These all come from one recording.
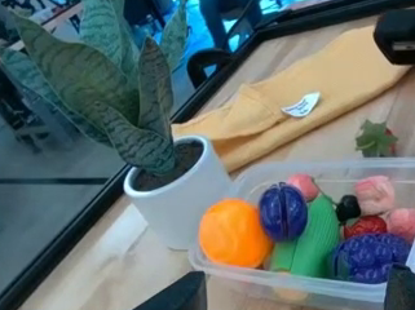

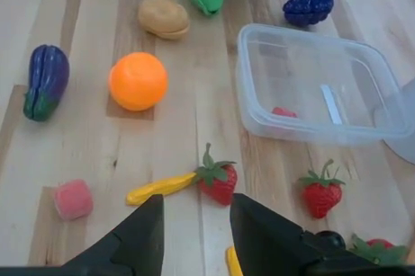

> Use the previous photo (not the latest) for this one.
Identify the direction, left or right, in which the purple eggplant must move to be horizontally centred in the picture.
left
